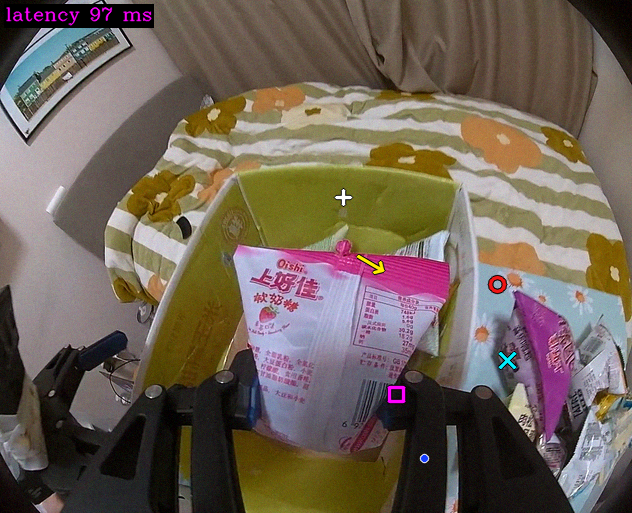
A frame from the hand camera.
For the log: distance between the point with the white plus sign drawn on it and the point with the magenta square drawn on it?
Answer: 189 millimeters
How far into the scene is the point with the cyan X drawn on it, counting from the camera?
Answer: 152 millimeters
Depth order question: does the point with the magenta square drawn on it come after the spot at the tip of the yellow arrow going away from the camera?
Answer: No
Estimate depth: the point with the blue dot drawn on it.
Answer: 42 millimeters
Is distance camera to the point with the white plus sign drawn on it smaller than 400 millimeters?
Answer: Yes
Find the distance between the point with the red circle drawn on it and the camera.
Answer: 228 millimeters
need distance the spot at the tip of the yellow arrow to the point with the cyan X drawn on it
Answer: 168 millimeters
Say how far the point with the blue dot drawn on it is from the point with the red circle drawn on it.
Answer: 266 millimeters
